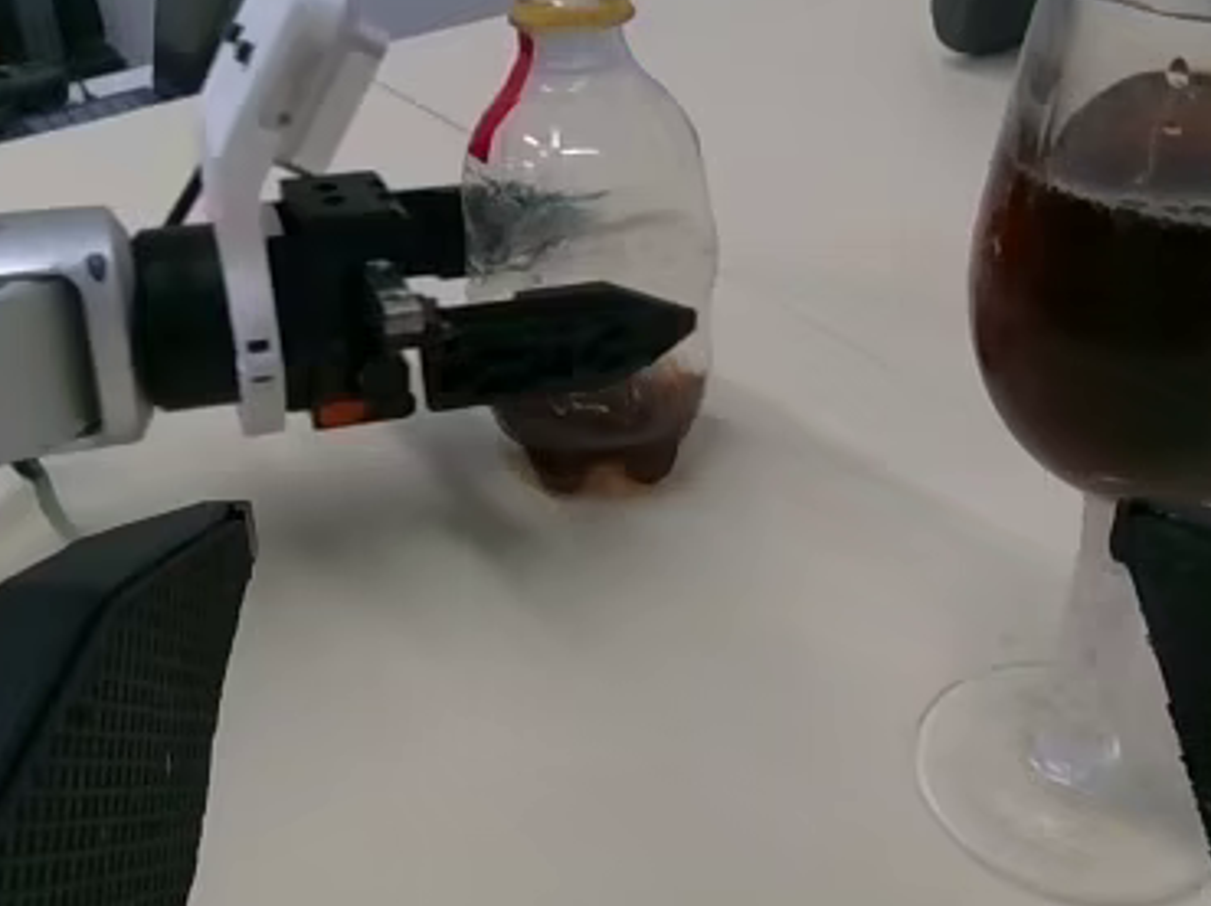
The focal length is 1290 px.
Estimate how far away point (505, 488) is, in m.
0.363
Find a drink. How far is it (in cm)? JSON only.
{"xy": [1202, 269], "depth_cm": 18.1}
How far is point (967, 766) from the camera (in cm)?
26.7
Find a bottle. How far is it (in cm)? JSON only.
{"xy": [584, 171], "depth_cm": 32.6}
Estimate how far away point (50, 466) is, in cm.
38.9
